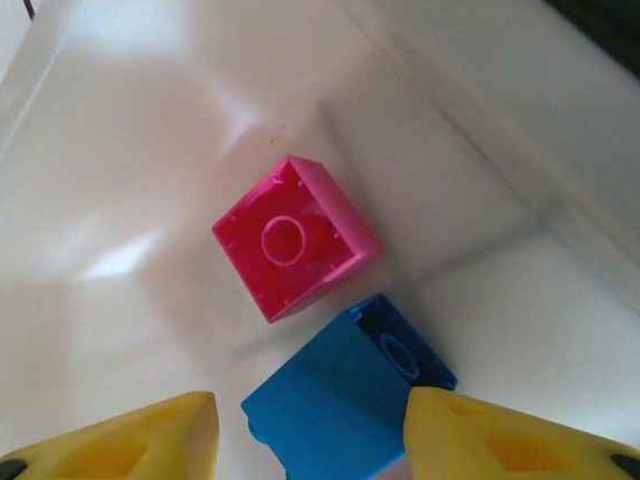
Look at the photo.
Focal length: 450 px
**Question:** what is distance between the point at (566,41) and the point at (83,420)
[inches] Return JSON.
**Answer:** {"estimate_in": 8.7}

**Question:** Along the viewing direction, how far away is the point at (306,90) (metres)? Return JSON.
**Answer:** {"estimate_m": 0.135}

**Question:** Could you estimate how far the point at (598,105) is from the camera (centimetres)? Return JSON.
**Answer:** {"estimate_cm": 10.3}

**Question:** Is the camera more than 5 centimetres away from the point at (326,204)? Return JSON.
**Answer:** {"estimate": true}

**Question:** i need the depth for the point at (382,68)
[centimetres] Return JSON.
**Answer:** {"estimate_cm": 12.5}

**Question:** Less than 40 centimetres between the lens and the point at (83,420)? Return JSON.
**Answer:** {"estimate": true}

